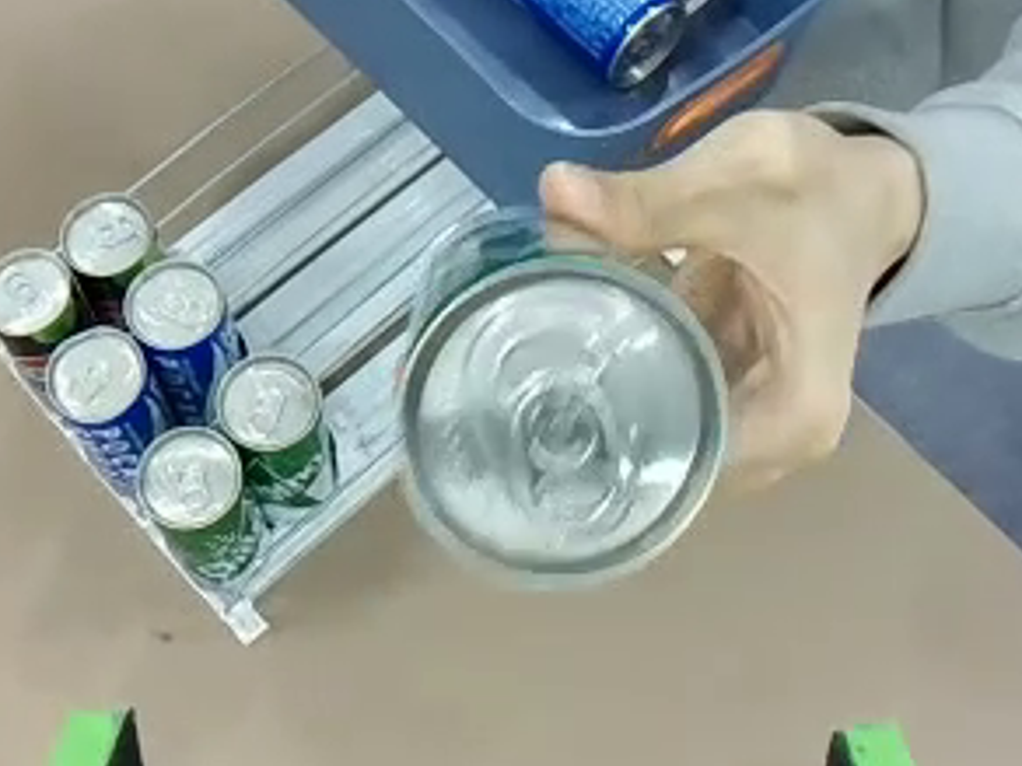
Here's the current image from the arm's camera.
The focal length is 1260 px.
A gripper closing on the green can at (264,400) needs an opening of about 4.4 cm.
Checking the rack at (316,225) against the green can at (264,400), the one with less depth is the green can.
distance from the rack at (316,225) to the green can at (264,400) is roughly 22.3 cm
